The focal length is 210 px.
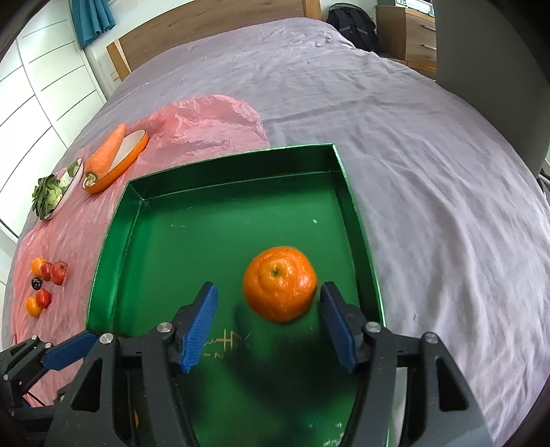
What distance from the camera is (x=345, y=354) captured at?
0.224 ft

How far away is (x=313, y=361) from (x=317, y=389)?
19mm

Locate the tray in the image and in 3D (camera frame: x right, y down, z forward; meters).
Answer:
(227, 169), at (-0.038, -0.058, 0.189)

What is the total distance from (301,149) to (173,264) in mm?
149

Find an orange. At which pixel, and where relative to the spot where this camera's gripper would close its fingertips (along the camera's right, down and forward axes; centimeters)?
(279, 288), offset (0.5, -0.7, -2.2)

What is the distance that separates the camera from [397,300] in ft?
0.39

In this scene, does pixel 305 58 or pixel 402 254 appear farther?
pixel 305 58

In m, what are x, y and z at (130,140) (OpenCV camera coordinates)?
(-0.282, -0.184, 0.337)

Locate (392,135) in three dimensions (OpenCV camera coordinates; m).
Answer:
(0.151, -0.116, 0.206)

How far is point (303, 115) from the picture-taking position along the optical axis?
260mm

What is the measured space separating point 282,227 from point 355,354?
11.7 cm

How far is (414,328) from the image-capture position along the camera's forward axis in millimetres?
105

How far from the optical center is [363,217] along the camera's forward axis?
160 millimetres

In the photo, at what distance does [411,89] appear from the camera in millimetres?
281

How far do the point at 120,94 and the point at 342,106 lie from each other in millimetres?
1263

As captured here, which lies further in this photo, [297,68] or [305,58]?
[305,58]

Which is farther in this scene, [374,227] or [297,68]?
[297,68]

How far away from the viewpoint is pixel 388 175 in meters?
0.17

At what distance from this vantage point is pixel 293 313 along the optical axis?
0.367ft
